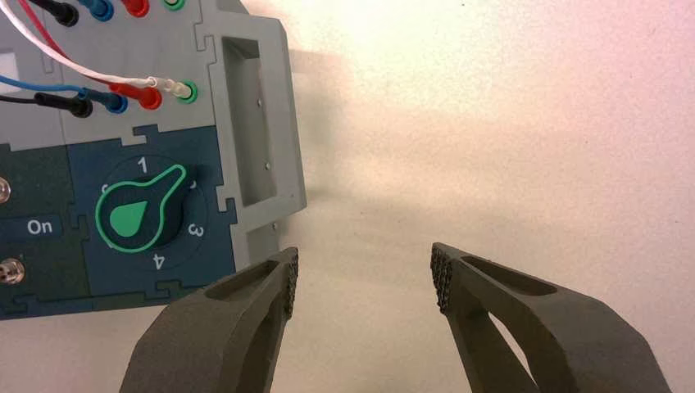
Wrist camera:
Q1. Let me know the depth of the green knob located at [141, 213].
a. 911 millimeters
b. 426 millimeters
c. 199 millimeters
A1. c.

Q2. Tell me how wide the green knob located at [141, 213] is.
a. 13 millimeters
b. 26 millimeters
c. 101 millimeters
d. 52 millimeters
A2. d.

